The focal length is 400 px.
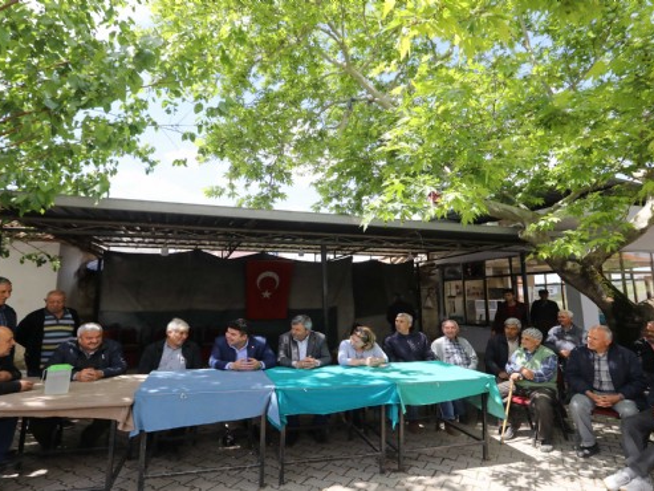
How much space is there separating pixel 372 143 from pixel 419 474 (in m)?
5.83

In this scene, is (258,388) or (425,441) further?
(425,441)

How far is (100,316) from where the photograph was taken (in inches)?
252

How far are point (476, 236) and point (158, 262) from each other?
207 inches

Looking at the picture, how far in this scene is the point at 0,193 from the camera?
341cm

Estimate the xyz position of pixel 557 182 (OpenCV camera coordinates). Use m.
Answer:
(3.31, -0.90, 5.64)

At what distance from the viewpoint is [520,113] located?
4.22 meters

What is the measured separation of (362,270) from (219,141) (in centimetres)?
415

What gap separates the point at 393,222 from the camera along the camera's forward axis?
5250mm

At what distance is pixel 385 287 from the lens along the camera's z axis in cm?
835

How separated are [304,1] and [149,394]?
241 inches

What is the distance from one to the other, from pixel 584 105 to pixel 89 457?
566 centimetres

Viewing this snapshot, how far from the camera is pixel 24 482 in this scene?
3295 millimetres

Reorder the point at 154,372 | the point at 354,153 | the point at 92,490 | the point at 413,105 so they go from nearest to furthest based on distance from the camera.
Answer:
the point at 92,490, the point at 154,372, the point at 413,105, the point at 354,153

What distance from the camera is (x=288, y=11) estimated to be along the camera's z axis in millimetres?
6415

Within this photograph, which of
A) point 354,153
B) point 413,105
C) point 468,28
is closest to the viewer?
point 468,28

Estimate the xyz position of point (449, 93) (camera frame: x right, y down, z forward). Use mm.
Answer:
(1190, -1479, 3847)

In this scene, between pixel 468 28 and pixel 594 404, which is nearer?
pixel 468 28

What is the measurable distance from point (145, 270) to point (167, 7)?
4.50 metres

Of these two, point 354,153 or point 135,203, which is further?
point 354,153

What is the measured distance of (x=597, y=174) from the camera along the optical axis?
4937 millimetres

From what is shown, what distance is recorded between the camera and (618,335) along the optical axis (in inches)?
209

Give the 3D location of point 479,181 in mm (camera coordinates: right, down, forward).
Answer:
(1620, -682, 4185)
